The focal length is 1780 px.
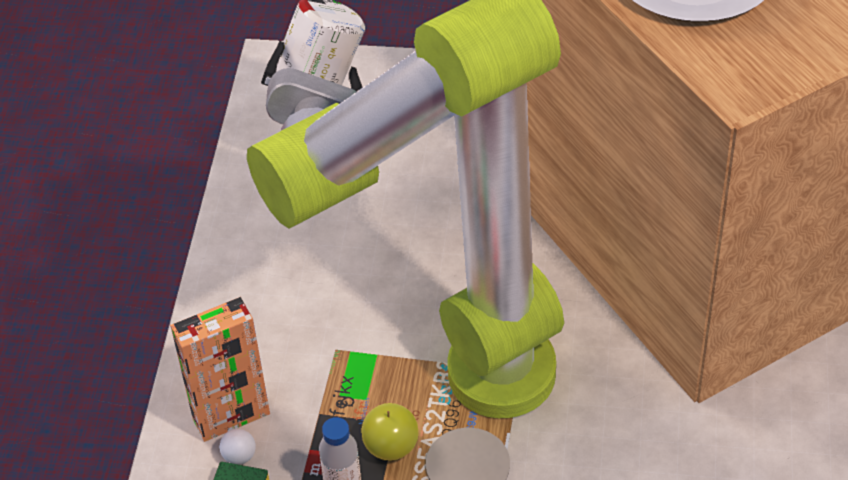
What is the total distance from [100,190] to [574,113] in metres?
1.768

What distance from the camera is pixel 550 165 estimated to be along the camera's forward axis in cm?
225.4

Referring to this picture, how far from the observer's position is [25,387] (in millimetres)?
3358

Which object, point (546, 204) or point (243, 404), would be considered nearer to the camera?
point (243, 404)

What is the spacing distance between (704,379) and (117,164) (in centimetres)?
188.7

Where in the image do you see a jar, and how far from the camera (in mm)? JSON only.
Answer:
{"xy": [322, 39], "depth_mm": 2204}

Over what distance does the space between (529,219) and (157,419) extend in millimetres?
548

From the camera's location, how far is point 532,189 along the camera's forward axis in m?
2.339

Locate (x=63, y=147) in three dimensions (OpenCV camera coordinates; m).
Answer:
(-0.760, -0.195, 3.759)

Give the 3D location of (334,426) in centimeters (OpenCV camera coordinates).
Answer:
(-10.1, 21.1, 201.8)

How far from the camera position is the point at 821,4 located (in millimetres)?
1924

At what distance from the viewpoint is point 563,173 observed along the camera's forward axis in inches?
87.74

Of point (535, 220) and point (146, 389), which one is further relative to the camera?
point (146, 389)

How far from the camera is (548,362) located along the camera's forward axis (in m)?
2.180

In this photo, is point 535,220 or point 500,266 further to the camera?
point 535,220

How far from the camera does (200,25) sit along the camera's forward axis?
3988 millimetres

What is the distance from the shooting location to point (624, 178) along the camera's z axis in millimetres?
2080

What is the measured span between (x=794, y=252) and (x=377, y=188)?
62.2 centimetres

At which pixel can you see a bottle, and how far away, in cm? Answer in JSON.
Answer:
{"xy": [338, 452], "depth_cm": 202.4}
